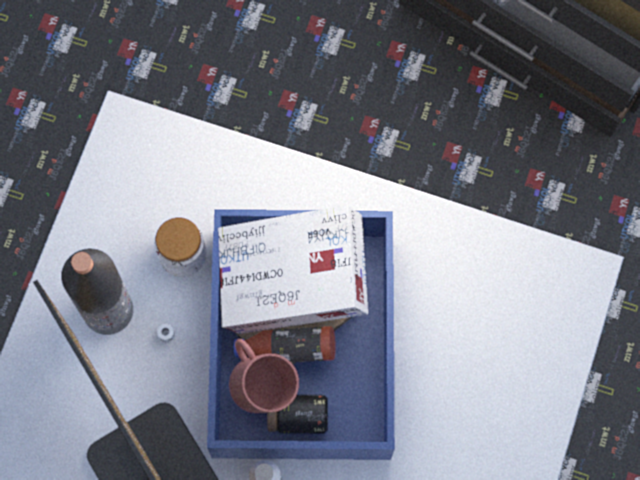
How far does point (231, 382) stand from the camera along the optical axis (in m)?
2.468

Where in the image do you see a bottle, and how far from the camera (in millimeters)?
[97, 291], 2364 millimeters

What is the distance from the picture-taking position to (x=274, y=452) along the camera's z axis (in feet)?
8.099

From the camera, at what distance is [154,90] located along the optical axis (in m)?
3.695

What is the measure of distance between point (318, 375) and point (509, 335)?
335mm

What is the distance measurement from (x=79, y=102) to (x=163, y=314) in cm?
121.2

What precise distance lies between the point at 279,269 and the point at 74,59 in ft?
4.748

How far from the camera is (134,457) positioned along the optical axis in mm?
2260

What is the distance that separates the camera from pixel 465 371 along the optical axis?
8.476ft

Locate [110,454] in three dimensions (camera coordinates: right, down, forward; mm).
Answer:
(-349, 357, 2531)

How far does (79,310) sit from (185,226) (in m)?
0.230

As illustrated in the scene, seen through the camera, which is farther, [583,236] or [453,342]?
[583,236]

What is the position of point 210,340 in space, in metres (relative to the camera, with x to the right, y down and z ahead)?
(-0.178, 0.164, 2.474)

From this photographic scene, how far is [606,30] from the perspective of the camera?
10.661 ft

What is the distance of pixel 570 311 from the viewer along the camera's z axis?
2.614 m

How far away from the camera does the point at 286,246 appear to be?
8.102ft

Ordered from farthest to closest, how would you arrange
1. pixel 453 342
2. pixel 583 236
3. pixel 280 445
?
pixel 583 236 > pixel 453 342 > pixel 280 445
